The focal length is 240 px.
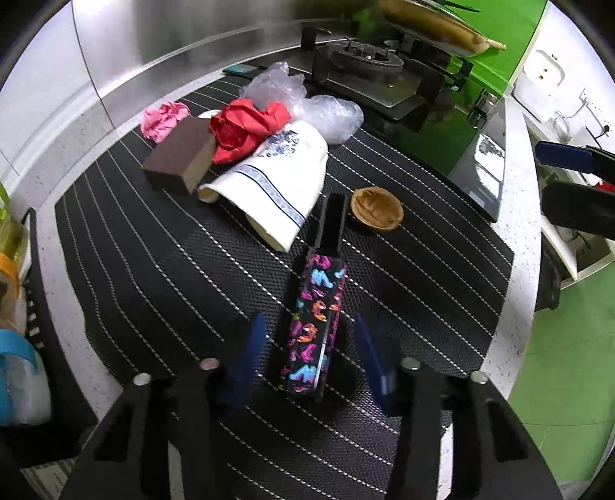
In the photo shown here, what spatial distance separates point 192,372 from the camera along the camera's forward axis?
6.7 centimetres

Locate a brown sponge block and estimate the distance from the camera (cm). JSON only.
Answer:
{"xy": [180, 161], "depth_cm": 14.8}

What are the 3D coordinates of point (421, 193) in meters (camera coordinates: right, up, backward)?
(0.098, 0.060, -0.187)

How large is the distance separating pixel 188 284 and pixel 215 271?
20 millimetres

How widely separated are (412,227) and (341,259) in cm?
8.0

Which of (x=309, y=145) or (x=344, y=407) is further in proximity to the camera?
(x=309, y=145)

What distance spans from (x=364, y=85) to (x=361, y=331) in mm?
301

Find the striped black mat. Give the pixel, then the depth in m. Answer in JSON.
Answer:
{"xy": [153, 269], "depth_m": 0.138}

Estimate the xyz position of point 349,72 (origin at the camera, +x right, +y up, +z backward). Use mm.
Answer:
(53, 257, -244)

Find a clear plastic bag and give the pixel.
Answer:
(307, 103)

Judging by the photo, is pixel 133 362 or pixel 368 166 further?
pixel 368 166

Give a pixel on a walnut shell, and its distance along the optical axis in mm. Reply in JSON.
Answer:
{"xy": [378, 210], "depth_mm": 157}

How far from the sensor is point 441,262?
0.16 metres

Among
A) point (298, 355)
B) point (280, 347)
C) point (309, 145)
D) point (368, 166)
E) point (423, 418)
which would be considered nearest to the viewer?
point (423, 418)

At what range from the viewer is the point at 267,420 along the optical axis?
11.1 centimetres

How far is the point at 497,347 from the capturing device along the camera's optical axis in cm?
13.8

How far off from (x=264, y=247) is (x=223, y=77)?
0.976ft

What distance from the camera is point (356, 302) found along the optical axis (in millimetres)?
144

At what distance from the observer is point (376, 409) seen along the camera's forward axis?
119 millimetres

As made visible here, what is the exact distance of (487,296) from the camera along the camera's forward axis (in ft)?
0.51

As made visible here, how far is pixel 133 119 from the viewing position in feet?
0.69
